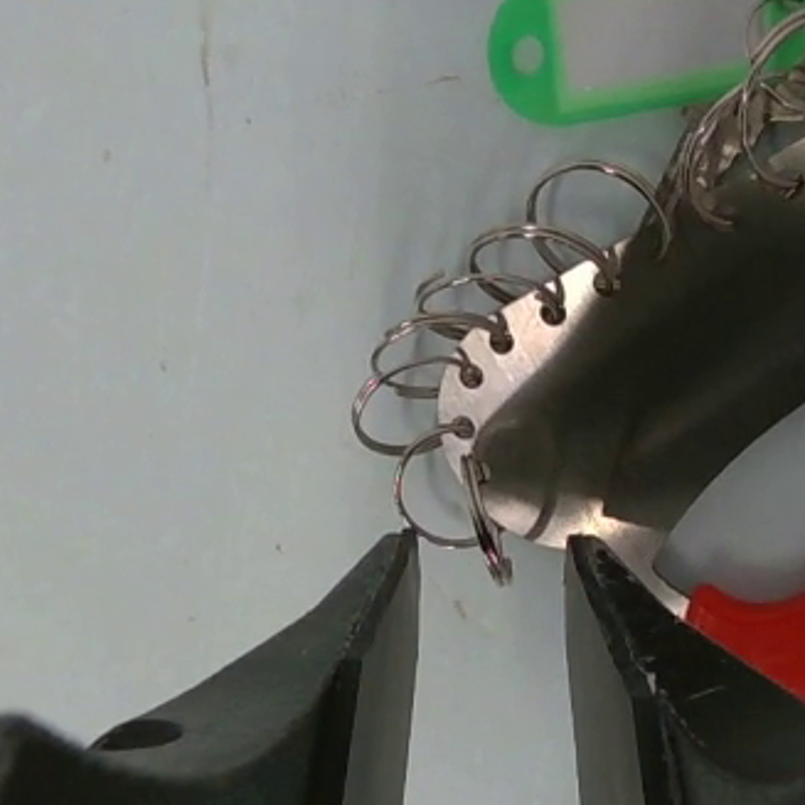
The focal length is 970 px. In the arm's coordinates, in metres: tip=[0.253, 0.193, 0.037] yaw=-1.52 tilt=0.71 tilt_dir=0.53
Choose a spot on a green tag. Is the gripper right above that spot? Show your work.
Green tag: at (631, 30)
Spot straight below the gripper: (535, 512)
Gap right in the picture ~ 0.014 m
Gap up in the picture ~ 0.077 m
Picture right, in the arm's axes = (cos(yaw), sin(yaw)) = (cos(-1.52), sin(-1.52)) = (0.051, -0.999)
Picture up, in the arm's axes = (-sin(yaw), cos(yaw)) = (0.999, 0.051)
Move = gap right * picture right + gap up * picture up = 0.014 * (0.051, -0.999) + 0.077 * (0.999, 0.051) = (0.078, -0.010) m
Goal = tip + move = (0.253, 0.193) + (0.078, -0.010) = (0.331, 0.183) m
Distance to move = sqrt(0.078**2 + (-0.010)**2) = 0.079 m
Lined up (within 0.02 m)? 0.079 >= 0.02, so no
